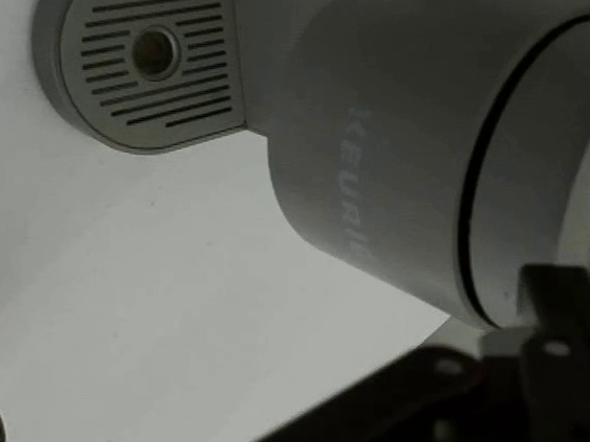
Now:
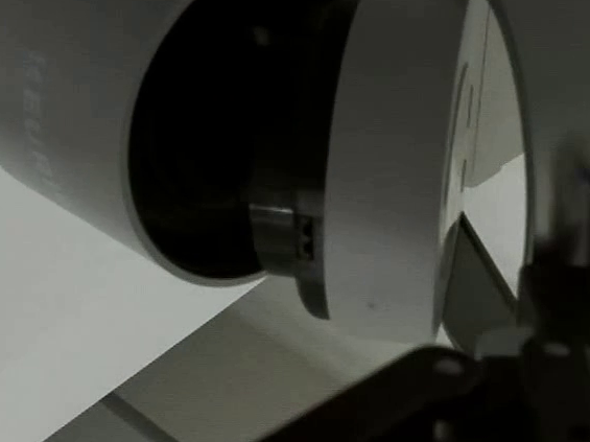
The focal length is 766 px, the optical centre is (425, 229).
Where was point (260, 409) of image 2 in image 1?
hidden
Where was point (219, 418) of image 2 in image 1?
hidden
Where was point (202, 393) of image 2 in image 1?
hidden
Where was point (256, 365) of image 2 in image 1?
hidden
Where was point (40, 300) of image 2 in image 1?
[248, 339]
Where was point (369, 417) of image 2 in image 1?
on the gripper
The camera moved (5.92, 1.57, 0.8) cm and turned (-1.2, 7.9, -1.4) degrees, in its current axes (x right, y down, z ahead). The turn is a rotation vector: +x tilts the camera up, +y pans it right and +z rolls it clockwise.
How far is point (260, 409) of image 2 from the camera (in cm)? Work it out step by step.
Same point in image 1: hidden, so can't triangulate
Estimated depth ≈ 108.6 cm
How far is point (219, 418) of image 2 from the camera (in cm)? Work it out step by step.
Same point in image 1: hidden, so can't triangulate
Estimated depth ≈ 107.3 cm
